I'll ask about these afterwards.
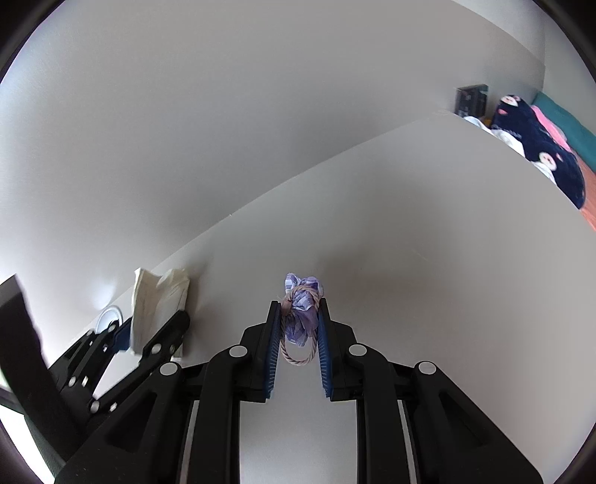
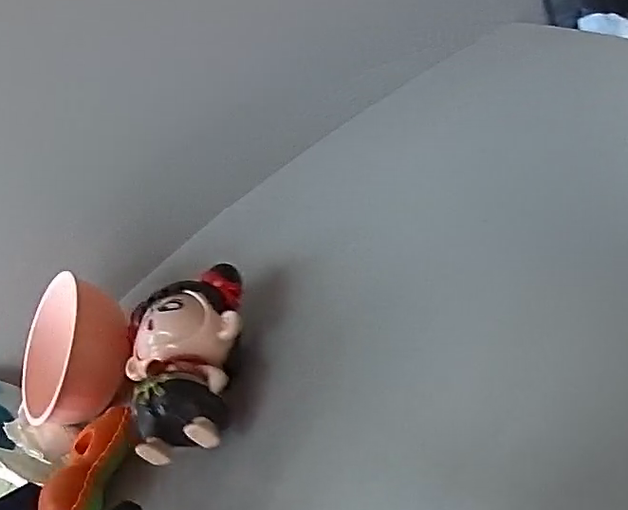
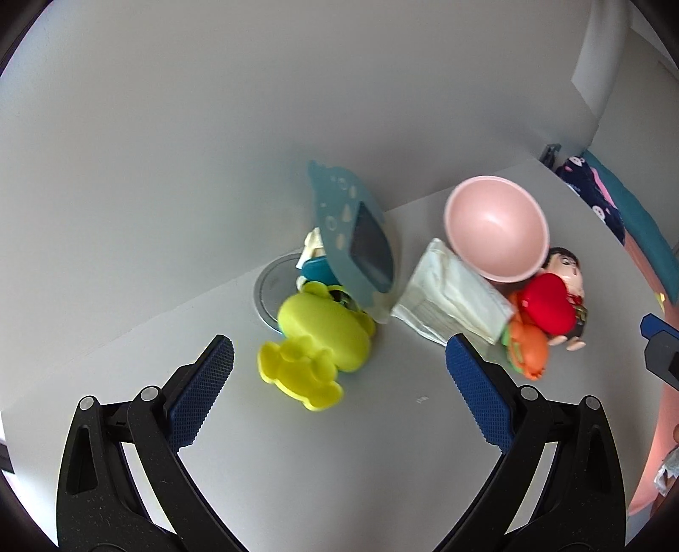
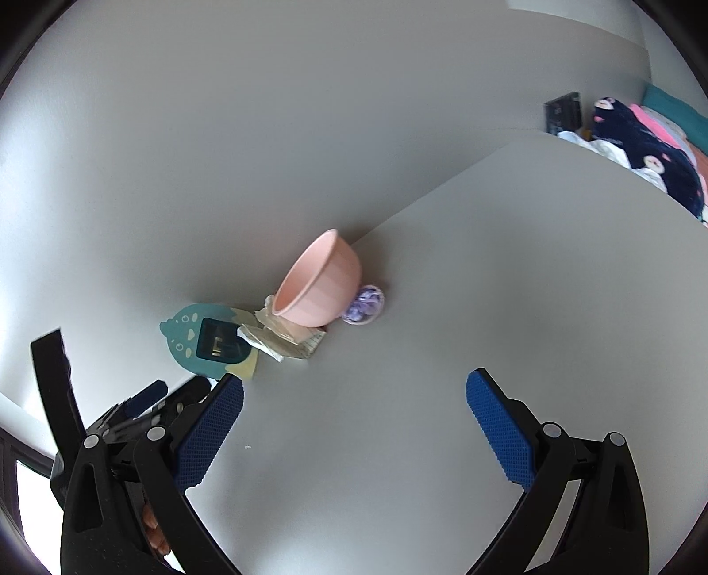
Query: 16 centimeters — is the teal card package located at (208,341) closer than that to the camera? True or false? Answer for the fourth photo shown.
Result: False
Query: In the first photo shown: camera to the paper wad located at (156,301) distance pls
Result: Estimated at 16.1 centimeters.
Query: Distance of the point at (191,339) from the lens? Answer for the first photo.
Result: The depth is 15.8 centimeters.
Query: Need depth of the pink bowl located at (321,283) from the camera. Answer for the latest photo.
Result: Estimated at 20.7 centimeters.
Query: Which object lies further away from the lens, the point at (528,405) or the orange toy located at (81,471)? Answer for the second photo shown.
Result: The orange toy located at (81,471).
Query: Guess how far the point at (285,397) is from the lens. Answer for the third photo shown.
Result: It's roughly 14.3 centimeters from the lens.
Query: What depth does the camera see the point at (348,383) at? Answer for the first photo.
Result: Its depth is about 6.6 centimeters.
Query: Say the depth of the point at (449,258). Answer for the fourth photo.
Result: Depth: 24.1 centimeters.
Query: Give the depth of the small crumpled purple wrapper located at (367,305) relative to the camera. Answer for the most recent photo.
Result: Close to 23.7 centimeters.
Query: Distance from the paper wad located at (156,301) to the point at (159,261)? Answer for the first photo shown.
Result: Estimated: 6.6 centimeters.
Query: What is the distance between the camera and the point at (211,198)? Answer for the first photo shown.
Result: About 20.4 centimeters.
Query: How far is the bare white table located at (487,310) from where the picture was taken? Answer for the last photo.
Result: The depth is 19.8 centimeters.
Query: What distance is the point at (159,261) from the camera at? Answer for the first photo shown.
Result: 21.1 centimeters from the camera.
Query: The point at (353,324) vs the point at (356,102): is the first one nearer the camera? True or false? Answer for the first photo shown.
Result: True
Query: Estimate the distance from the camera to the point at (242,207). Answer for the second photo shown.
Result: It's 42.6 centimeters away.
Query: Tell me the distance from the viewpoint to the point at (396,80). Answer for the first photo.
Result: 20.0 centimeters.
